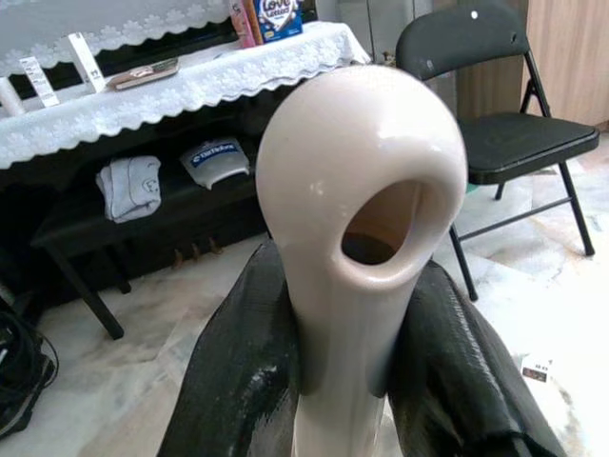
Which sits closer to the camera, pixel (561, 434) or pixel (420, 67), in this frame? Pixel (561, 434).
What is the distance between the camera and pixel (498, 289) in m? 1.109 m.
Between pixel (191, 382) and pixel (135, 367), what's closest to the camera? Pixel (191, 382).
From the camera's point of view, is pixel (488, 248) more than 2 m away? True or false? False.
